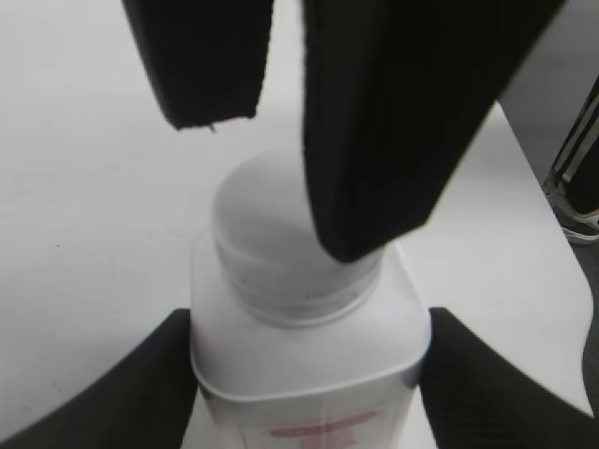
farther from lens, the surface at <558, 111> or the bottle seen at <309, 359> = surface at <558, 111>
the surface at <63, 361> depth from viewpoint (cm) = 17.3
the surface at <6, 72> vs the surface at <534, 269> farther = surface at <6, 72>
